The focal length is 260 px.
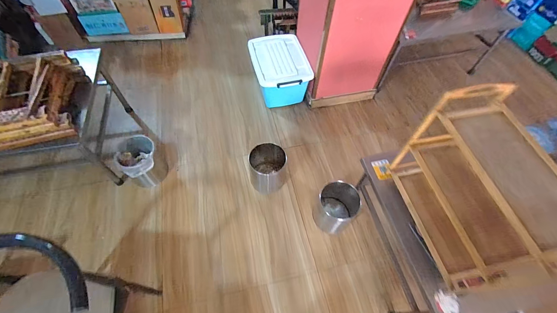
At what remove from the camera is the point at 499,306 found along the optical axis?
3.430 feet

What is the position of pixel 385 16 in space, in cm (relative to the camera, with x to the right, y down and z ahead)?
(59.5, -77.8, 145.2)

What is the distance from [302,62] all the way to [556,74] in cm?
200.1

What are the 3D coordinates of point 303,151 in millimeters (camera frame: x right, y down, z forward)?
(162, -34, 1676)

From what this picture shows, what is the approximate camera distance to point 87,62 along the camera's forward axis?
1.274 metres

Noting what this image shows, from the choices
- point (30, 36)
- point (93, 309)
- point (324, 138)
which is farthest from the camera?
point (30, 36)

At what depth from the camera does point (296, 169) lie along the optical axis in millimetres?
1618

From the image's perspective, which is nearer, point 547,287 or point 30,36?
point 547,287

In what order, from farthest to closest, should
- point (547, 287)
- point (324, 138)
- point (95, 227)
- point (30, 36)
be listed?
point (30, 36), point (324, 138), point (95, 227), point (547, 287)

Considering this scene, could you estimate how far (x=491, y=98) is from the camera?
77.6 centimetres

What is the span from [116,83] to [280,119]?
1.169 m

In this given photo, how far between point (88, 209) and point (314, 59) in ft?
5.108

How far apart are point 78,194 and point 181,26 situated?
1396 millimetres

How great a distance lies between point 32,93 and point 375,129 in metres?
1.804

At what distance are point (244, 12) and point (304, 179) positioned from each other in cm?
161.8

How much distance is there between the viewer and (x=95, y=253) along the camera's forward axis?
4.314 ft

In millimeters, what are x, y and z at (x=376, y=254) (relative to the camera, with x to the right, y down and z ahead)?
(522, 519, 1389)

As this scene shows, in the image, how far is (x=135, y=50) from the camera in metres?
1.999

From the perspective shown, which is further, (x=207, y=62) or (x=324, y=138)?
(x=207, y=62)

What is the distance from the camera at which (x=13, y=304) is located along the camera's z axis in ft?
2.839

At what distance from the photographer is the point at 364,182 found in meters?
1.284

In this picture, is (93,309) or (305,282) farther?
(305,282)

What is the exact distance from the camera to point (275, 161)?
4.910 ft
